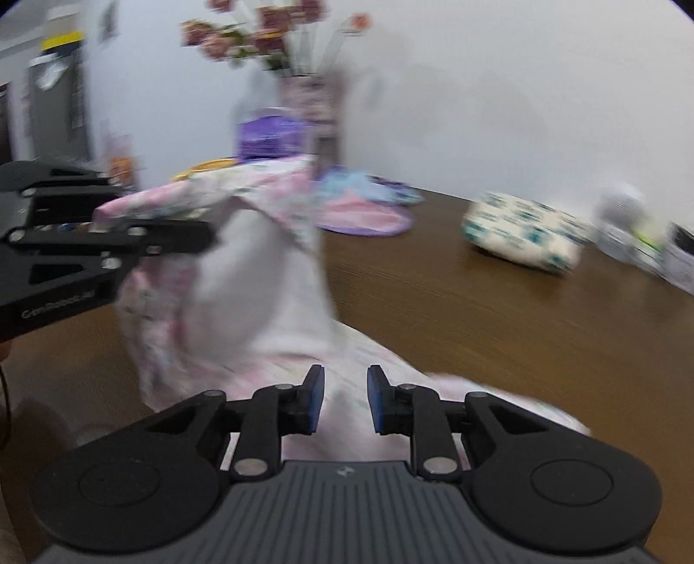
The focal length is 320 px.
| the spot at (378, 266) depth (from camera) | 37 centimetres |
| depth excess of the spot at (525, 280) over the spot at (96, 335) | 9 centimetres |
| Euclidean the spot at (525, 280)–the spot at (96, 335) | 48 centimetres |
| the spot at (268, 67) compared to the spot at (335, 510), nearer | the spot at (335, 510) |
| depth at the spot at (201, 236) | 15 centimetres |
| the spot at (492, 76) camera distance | 46 centimetres |
